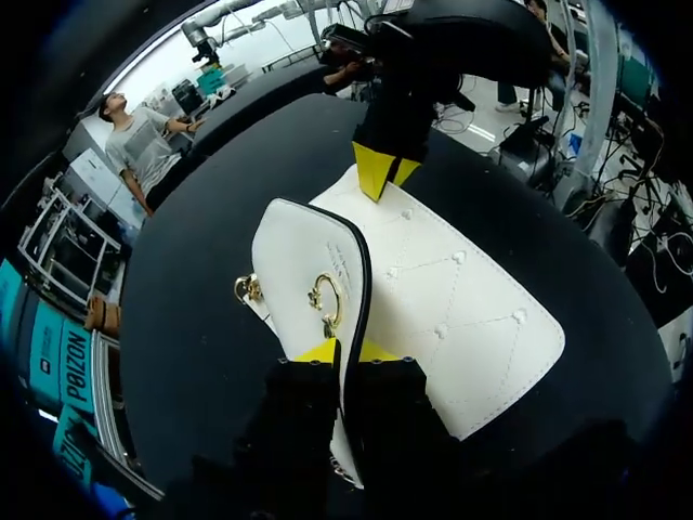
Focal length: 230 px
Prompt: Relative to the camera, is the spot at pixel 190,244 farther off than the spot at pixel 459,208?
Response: Yes.

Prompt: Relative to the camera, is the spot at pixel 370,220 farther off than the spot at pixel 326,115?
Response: No.

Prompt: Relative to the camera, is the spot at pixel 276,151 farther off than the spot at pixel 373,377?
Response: Yes.

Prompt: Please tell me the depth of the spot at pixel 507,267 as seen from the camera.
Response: About 15.7 cm.

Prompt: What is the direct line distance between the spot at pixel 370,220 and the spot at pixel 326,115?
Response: About 35.3 cm apart.

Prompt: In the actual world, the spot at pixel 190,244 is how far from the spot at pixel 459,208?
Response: Approximately 39.2 cm.

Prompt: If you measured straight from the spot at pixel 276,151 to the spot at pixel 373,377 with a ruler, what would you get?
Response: ~40.8 cm

